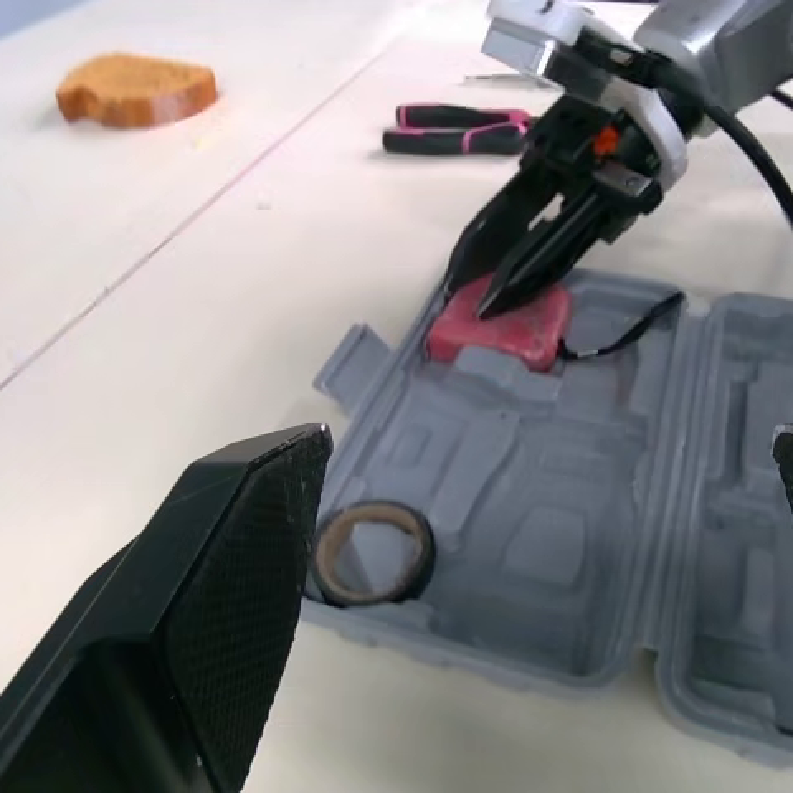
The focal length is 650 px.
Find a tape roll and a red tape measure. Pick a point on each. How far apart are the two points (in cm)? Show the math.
Tape roll: at (374, 555), depth ≈ 22.7 cm
Red tape measure: at (493, 327), depth ≈ 29.6 cm
Gap across the image ≈ 9.6 cm
Depth gap = 29.6 - 22.7 = 6.9 cm
Straight-line distance = √(gap across the image² + depth gap²) = √(9.6² + 6.9²) = 11.8 cm
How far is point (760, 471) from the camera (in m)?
0.246
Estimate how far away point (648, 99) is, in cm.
26.0
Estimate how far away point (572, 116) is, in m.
0.285
